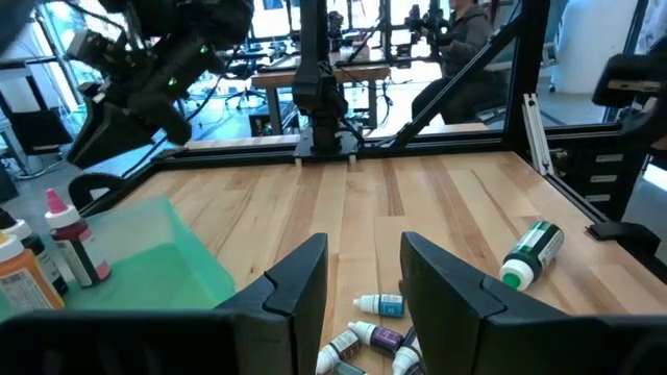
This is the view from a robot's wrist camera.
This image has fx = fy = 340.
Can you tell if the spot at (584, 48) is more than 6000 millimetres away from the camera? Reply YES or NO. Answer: NO
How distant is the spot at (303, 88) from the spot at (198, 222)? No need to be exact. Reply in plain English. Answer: The Euclidean distance from the spot at (198, 222) to the spot at (303, 88) measures 290 millimetres.
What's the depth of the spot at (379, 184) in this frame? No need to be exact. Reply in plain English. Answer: The spot at (379, 184) has a depth from the camera of 563 millimetres.
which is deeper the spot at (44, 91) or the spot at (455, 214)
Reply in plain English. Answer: Out of the spot at (44, 91) and the spot at (455, 214), the one further from the camera is the spot at (44, 91).
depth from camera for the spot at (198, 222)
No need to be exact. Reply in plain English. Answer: In camera coordinates, the spot at (198, 222) has a depth of 506 millimetres.
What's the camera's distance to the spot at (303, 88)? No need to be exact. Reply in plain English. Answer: The spot at (303, 88) sits 600 millimetres from the camera.
